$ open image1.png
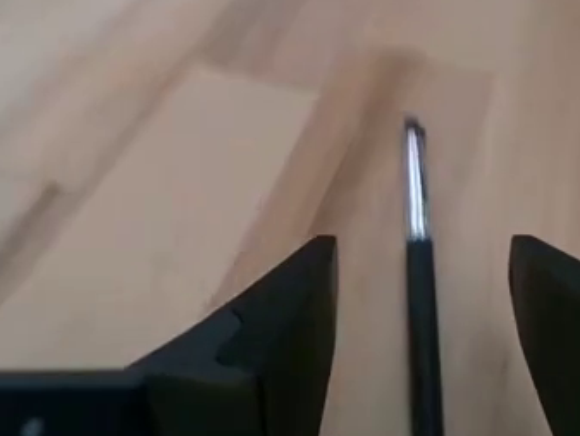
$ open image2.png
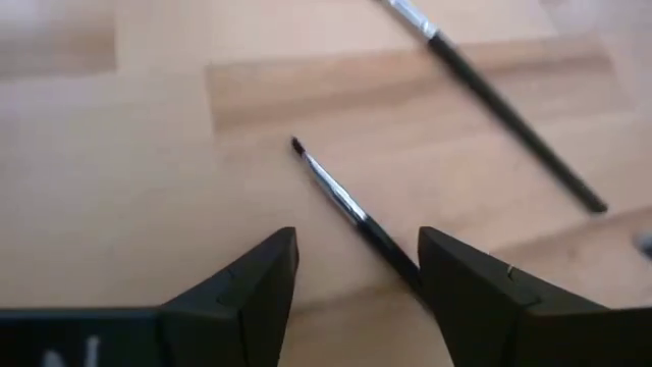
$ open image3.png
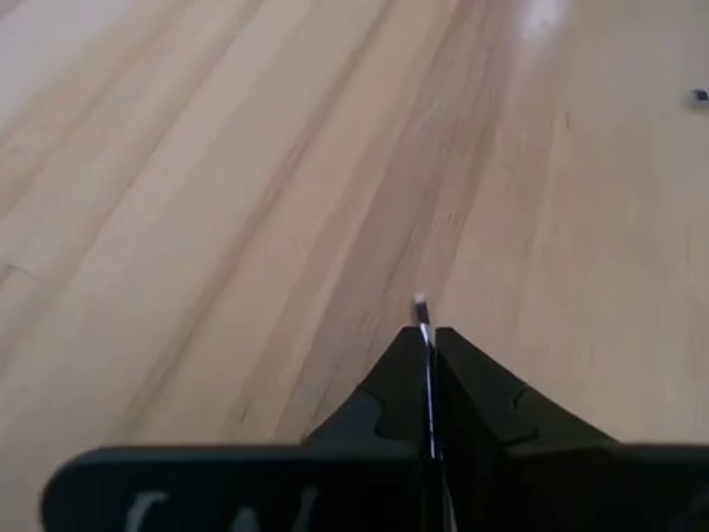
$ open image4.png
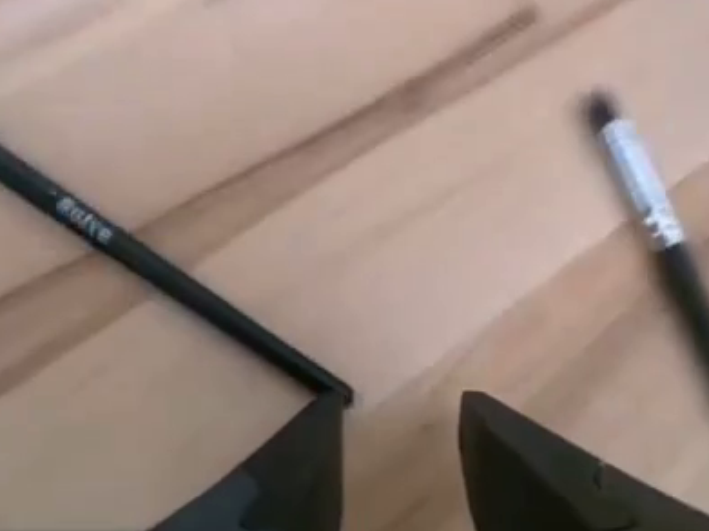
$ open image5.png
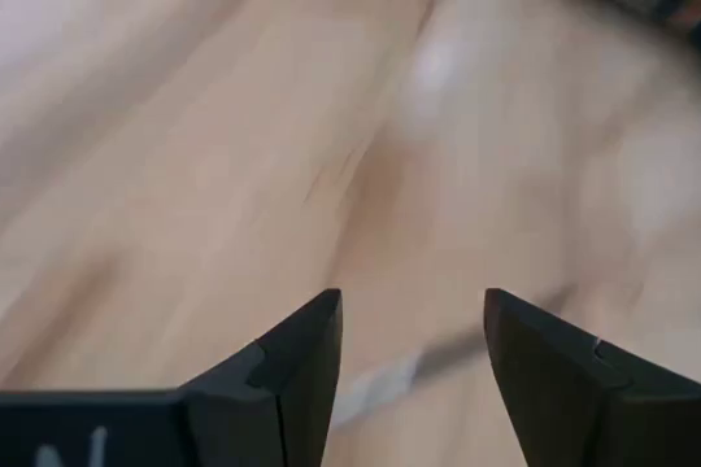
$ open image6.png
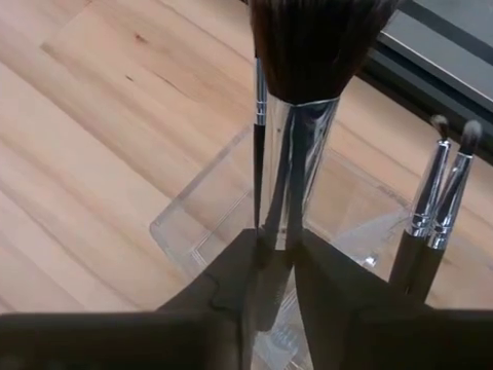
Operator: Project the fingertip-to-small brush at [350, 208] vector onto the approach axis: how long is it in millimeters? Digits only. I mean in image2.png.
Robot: 13
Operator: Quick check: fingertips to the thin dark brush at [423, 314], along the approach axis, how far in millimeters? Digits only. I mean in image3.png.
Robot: 7
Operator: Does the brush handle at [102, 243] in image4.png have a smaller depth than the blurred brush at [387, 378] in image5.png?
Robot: Yes.
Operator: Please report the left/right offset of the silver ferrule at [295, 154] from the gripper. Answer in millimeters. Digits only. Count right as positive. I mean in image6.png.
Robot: +1
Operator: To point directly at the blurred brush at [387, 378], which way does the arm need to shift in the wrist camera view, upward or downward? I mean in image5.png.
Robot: down
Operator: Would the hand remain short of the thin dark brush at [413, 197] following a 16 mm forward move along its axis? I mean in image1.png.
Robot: Yes.
